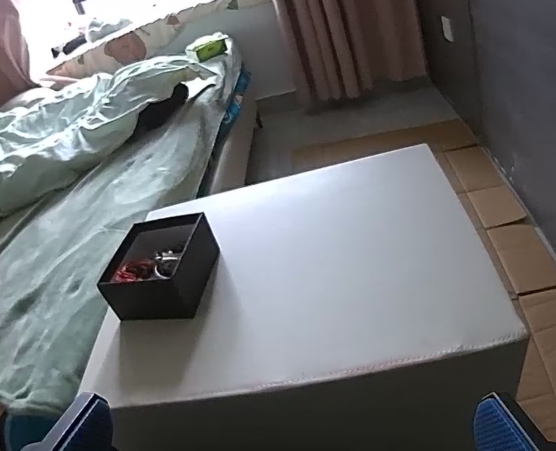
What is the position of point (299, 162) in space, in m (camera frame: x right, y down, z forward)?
(0.081, -0.235, 1.617)

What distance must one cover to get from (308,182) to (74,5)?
292.8 centimetres

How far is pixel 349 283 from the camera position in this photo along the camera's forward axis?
42.3 centimetres

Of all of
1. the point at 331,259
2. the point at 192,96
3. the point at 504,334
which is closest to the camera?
the point at 504,334

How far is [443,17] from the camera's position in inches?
54.67

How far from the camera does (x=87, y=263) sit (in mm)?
612

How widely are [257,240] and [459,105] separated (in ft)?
4.349

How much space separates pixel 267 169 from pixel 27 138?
89.5 cm

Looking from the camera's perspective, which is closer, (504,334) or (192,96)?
(504,334)

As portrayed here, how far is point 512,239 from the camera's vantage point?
985mm

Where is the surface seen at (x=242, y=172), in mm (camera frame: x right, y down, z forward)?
(-114, -174, 1401)

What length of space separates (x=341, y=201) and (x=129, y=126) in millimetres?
669

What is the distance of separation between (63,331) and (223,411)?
0.265 meters

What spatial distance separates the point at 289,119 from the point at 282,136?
0.175 meters

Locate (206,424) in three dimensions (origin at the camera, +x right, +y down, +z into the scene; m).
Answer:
(-0.069, 0.186, 0.374)

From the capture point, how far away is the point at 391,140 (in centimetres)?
157.0

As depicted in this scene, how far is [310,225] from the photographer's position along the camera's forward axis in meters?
0.522

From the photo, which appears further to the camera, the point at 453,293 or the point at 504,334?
the point at 453,293

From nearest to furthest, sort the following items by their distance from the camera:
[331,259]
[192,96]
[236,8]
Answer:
[331,259]
[192,96]
[236,8]

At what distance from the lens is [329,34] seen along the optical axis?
1.722m

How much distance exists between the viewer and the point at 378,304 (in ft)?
1.268

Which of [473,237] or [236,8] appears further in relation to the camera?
[236,8]

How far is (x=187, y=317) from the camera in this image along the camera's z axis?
0.450 metres
